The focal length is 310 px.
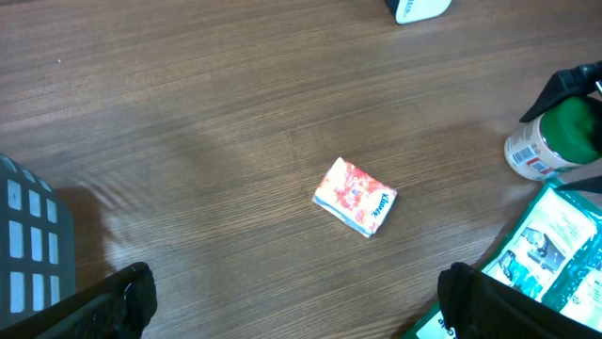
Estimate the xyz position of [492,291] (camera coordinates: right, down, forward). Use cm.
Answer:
(4.7, 3.0, 7.4)

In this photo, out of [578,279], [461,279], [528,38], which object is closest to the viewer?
[461,279]

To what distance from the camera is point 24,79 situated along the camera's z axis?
0.368 metres

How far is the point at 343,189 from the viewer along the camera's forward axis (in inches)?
12.52

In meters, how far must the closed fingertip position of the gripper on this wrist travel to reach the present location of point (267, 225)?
0.234

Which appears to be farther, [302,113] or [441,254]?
[302,113]

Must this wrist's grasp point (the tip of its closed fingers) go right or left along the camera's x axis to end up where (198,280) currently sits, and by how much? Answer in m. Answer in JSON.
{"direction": "left", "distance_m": 0.101}

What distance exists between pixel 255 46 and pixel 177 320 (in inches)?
13.21

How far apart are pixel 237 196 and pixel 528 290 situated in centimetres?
31.3

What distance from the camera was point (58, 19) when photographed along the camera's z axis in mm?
403

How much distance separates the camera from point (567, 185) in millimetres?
322

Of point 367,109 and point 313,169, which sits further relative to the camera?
point 367,109

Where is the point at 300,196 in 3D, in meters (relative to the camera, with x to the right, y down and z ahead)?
(-0.002, 0.029, 0.339)

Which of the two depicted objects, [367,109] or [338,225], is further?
[367,109]

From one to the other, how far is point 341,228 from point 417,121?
0.169m

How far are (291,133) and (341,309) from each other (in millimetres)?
200

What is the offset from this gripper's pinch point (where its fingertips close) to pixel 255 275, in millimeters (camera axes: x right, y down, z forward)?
(-46, 72, 212)

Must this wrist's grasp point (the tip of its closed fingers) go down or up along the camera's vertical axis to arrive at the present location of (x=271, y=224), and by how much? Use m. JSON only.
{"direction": "down", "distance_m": 0.024}

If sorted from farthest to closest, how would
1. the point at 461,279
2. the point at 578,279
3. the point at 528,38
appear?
the point at 528,38, the point at 578,279, the point at 461,279

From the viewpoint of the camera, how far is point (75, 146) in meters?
0.343

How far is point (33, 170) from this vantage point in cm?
32.9

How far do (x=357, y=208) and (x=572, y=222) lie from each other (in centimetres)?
24.5

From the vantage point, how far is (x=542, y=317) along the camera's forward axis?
0.061m

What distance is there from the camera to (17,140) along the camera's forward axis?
13.40 inches

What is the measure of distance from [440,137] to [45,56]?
50.7 cm

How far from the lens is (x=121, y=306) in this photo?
7.9 centimetres

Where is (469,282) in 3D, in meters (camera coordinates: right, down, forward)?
(0.046, 0.031, 0.083)
